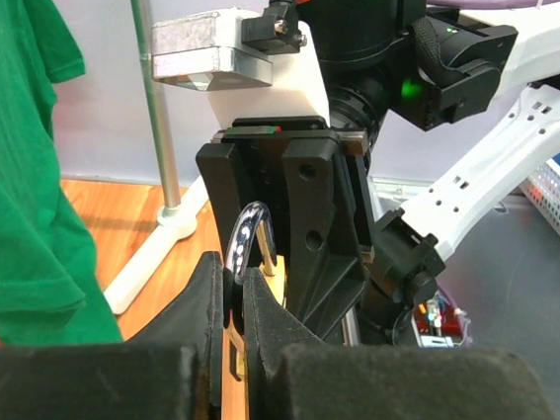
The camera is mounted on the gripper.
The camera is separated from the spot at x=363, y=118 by 23.1 centimeters.
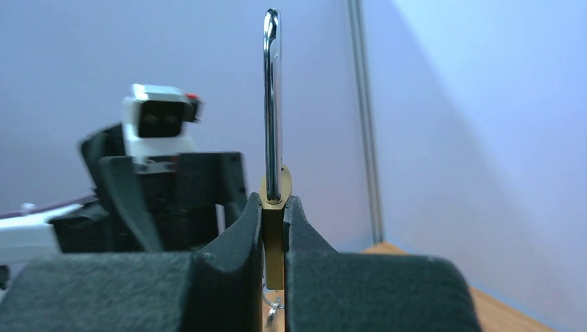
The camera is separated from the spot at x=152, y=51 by 66.8 centimeters.
